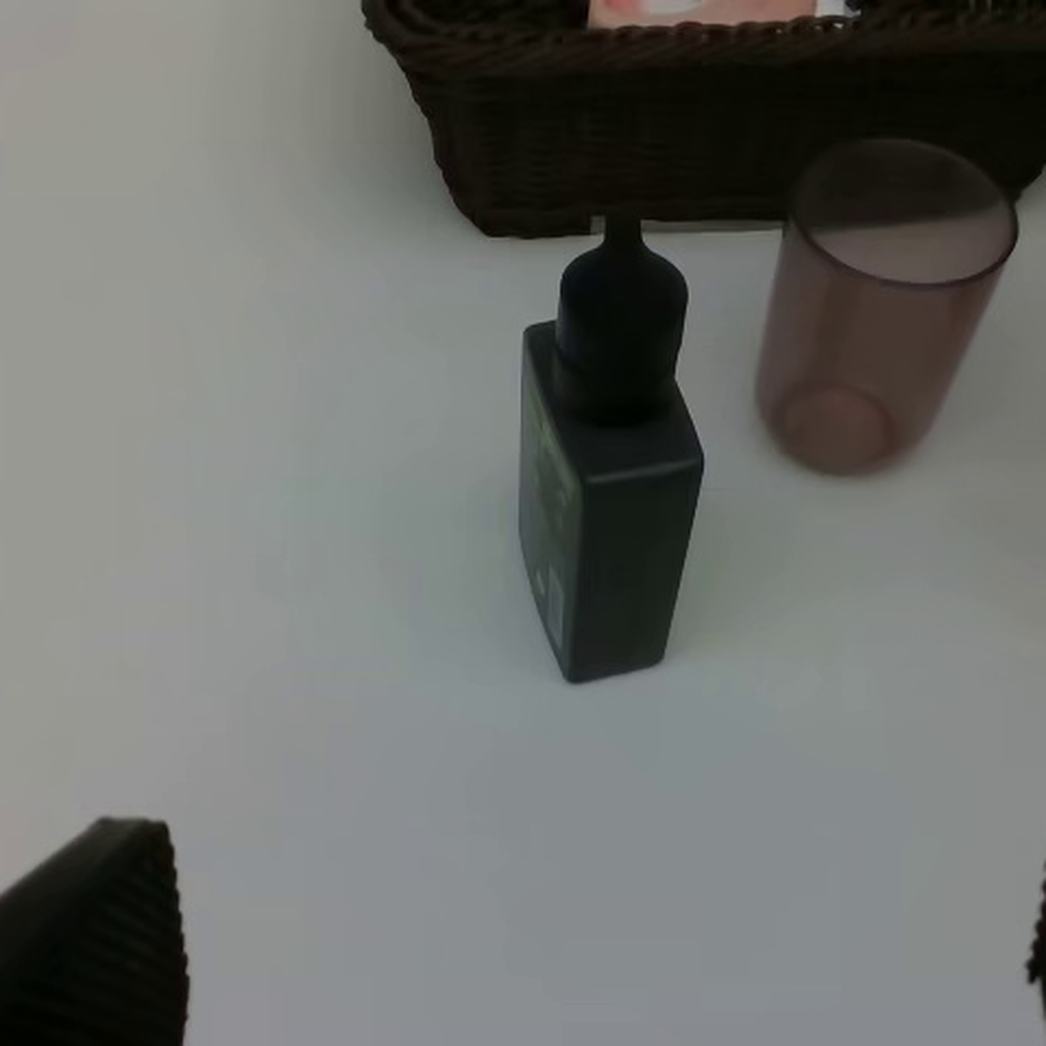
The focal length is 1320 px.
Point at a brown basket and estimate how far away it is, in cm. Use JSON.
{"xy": [565, 120], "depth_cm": 47.0}
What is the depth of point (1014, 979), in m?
0.364
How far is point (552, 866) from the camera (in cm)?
37.6
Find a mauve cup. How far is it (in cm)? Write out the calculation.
Location: (898, 229)
Endpoints: (794, 458), (936, 146)
Size in the image = √((936 − 794)² + (458 − 146)²) = 343 px
Real size ≈ 11.1 cm
Depth = focal length × real size ÷ size in the image = 1320 × 11.1 ÷ 343 = 42.7 cm
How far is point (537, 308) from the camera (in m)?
0.510
